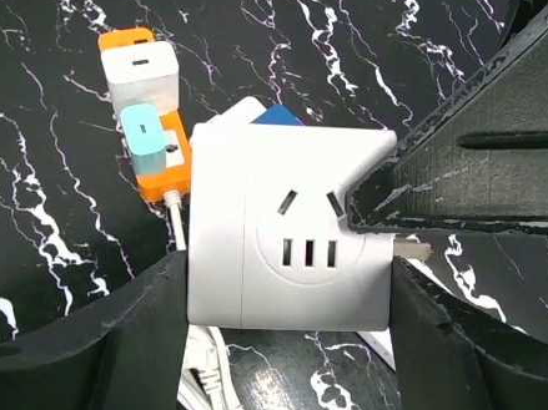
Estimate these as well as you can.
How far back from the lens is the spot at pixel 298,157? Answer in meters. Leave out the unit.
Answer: 0.136
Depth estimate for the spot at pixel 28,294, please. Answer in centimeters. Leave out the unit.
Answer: 38.6
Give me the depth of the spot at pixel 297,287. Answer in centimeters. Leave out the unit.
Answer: 13.7
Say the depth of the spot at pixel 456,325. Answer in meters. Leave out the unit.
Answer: 0.092
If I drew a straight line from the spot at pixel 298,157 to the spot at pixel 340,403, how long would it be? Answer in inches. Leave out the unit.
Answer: 12.4
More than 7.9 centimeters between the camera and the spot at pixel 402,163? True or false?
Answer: True.
